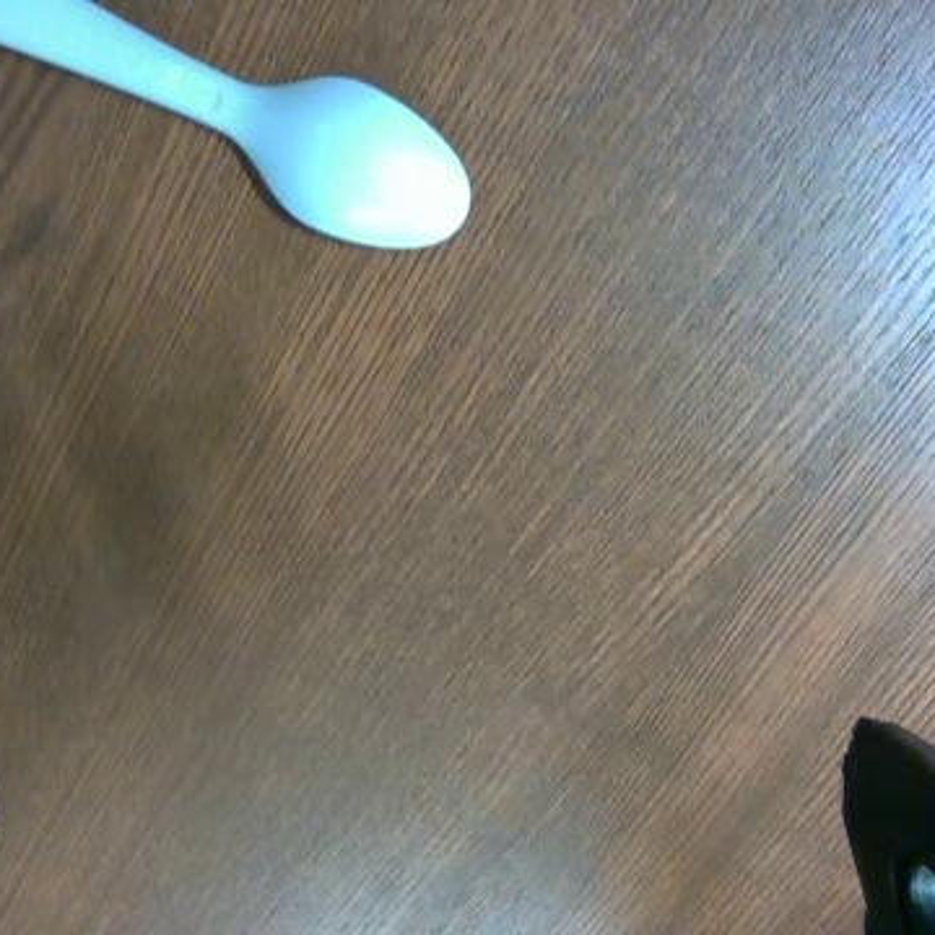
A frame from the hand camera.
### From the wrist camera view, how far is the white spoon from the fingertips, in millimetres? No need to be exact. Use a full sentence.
Right now, the white spoon is 140 millimeters from the gripper tips.

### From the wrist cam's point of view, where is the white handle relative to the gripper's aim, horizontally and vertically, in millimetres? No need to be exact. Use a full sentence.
The end effector points straight at the white handle after shifting 59 millimeters to the left and 73 millimeters up.

